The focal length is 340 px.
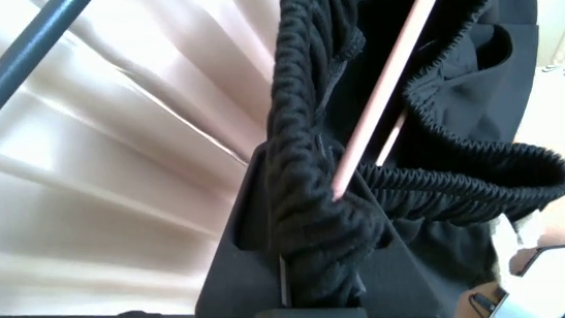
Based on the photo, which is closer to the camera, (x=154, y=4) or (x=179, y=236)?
(x=154, y=4)

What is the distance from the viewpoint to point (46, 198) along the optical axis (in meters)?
0.565

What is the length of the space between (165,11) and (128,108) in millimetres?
189

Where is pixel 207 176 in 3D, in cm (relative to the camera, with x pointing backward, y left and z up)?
(-87.0, 19.6, -4.3)

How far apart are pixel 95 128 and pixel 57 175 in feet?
0.336

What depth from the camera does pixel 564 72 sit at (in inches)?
34.98

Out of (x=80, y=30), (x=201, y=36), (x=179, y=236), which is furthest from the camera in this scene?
(x=179, y=236)

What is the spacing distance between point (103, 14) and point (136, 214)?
413 millimetres

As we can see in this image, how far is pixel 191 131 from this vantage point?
75.9cm

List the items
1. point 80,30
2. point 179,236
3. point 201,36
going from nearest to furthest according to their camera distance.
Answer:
1. point 80,30
2. point 201,36
3. point 179,236

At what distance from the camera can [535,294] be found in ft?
2.747

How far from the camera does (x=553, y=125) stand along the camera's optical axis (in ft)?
3.227

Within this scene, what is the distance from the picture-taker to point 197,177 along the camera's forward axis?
84.9 cm

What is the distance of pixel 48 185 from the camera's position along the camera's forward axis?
0.559m

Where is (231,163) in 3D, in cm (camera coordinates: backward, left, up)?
(-91.8, 13.9, -1.1)

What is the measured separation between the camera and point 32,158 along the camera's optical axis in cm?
52.5

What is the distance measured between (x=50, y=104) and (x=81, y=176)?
5.53 inches

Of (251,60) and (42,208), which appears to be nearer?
(42,208)

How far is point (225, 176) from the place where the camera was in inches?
36.26

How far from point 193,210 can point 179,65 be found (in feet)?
1.269

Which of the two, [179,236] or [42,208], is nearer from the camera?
[42,208]

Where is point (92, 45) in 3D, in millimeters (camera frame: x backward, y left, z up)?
(-528, 304, 181)

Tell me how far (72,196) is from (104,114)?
0.535 feet
